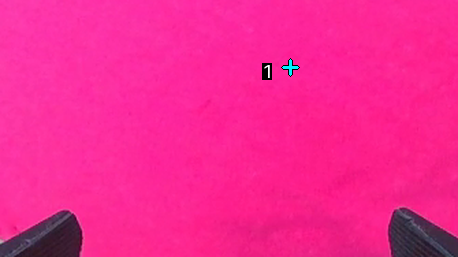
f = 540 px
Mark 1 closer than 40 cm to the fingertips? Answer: Yes.
